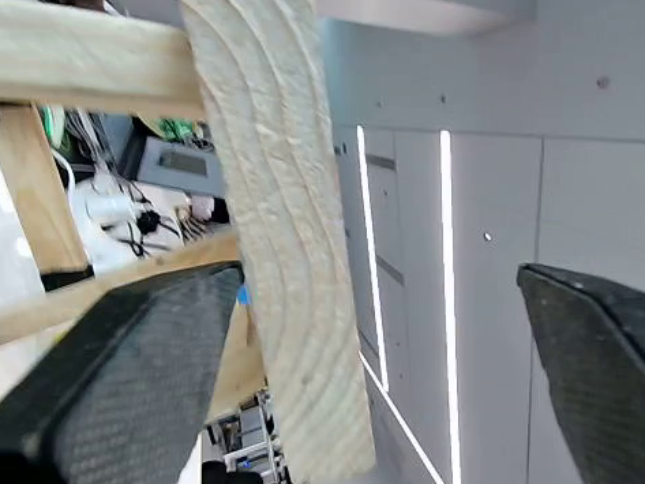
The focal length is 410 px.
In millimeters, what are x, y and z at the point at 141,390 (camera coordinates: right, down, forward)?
(-26, 22, 65)

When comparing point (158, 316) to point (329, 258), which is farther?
point (329, 258)

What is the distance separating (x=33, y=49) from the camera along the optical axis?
0.085 m

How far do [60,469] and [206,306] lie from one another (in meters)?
0.040

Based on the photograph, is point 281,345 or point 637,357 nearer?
point 637,357

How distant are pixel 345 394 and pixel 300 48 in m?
0.085

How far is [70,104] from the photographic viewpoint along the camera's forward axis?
0.094 m

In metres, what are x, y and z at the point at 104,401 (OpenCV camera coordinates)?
(-0.028, 0.021, 0.058)

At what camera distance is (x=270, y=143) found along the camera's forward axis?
0.307ft

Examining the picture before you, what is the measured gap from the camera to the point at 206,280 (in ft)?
0.286

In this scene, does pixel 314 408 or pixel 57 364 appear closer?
pixel 57 364

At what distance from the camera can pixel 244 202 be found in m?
0.095

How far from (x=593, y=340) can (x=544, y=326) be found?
2.1 cm

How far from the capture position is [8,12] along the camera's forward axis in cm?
8.3

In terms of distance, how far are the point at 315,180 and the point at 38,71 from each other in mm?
56

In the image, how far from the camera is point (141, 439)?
0.065 meters

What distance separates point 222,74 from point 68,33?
2.9cm

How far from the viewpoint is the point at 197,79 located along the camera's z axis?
0.094 meters

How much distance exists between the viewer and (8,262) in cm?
43.6

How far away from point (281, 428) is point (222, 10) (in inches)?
3.81

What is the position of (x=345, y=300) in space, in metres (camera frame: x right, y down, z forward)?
(0.006, 0.015, 0.103)
